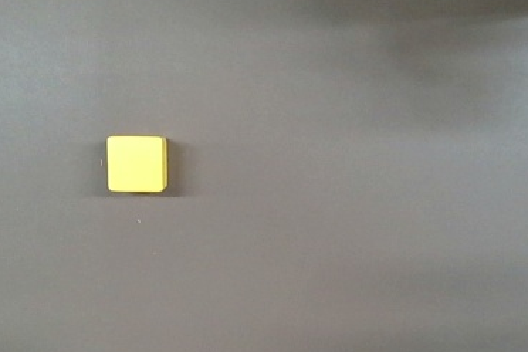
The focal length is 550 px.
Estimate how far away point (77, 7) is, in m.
0.515
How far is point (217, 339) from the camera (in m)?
0.582
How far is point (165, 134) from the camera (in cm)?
53.9
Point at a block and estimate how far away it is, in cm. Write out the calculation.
Position in the image: (138, 162)
Endpoints: (107, 164), (169, 164)
Apparent size = 169 - 107 = 62 px
Actual size ≈ 5.7 cm
Depth = focal length × actual size / apparent size = 550 × 5.7 / 62 = 50.6 cm
